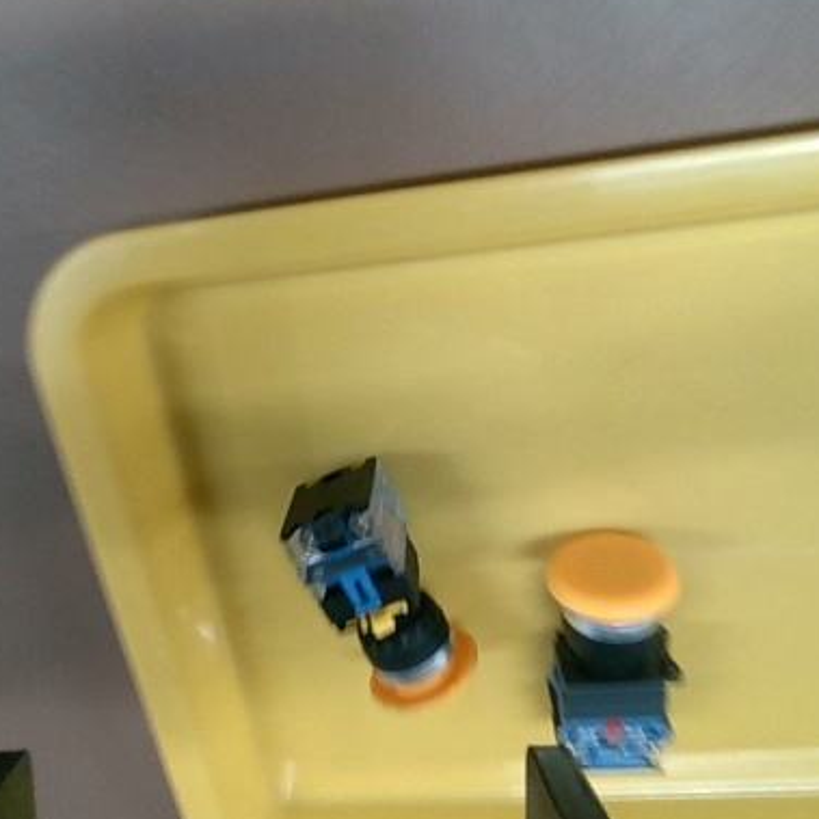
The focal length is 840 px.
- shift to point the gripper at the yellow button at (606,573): 9.5cm right and 1.3cm up
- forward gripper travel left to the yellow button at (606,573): 9.5cm
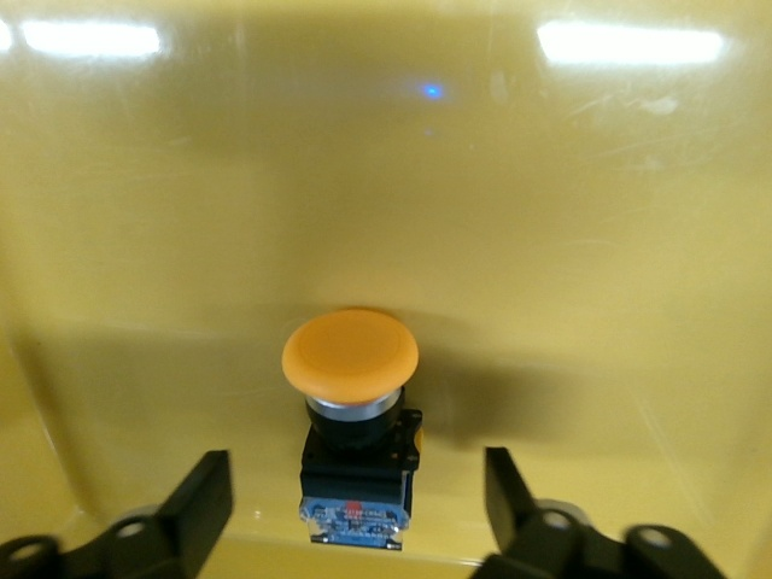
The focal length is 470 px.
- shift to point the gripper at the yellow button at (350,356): 0.0cm left and 4.5cm up
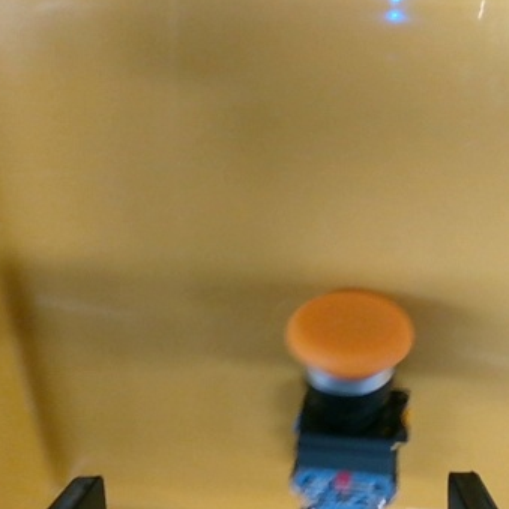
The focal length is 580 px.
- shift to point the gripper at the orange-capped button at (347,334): 2.1cm right and 3.9cm up
